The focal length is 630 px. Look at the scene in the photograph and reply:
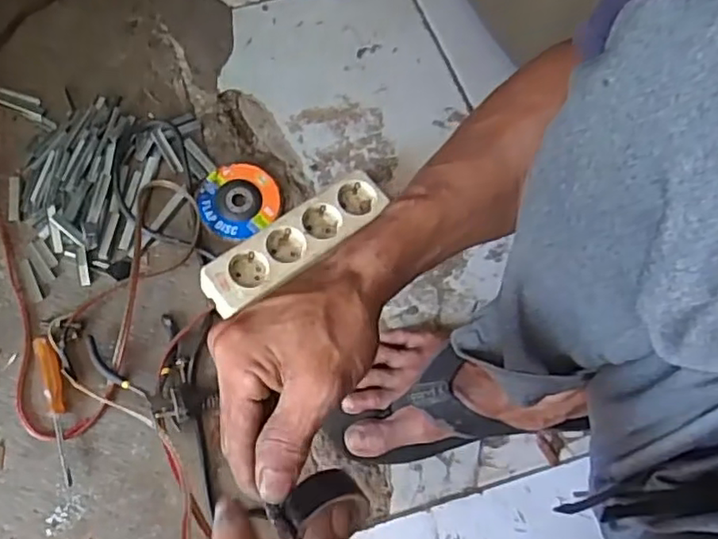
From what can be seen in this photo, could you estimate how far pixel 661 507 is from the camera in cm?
43.0

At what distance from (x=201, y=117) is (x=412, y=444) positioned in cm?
41.6

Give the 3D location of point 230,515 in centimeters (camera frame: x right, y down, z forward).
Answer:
(-5.7, 10.9, 27.0)

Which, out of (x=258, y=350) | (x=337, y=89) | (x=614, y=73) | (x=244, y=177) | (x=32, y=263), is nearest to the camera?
(x=614, y=73)

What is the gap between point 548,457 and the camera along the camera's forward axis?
0.64m

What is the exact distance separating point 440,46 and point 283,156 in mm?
228

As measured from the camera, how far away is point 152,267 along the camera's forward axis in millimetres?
632

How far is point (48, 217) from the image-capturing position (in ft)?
1.98

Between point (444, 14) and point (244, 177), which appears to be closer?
point (244, 177)

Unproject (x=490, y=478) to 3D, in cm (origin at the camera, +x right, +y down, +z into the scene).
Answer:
(11.2, 19.2, 61.9)

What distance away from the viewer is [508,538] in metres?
0.60

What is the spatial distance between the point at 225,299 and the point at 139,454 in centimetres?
16.7

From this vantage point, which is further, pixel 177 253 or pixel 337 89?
pixel 337 89

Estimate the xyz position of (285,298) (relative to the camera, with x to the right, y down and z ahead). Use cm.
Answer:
(-3.9, 1.5, 32.2)

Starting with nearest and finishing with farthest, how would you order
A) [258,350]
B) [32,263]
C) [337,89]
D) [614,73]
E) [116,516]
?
1. [614,73]
2. [258,350]
3. [116,516]
4. [32,263]
5. [337,89]

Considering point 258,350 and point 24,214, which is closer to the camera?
point 258,350

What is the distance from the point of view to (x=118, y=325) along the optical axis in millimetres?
595

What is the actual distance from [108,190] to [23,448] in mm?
276

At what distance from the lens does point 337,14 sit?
79.5 centimetres

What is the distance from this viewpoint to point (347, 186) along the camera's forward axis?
671 millimetres

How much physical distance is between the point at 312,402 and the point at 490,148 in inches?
7.06

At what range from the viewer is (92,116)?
65.1 centimetres

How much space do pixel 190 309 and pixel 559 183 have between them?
0.41 meters
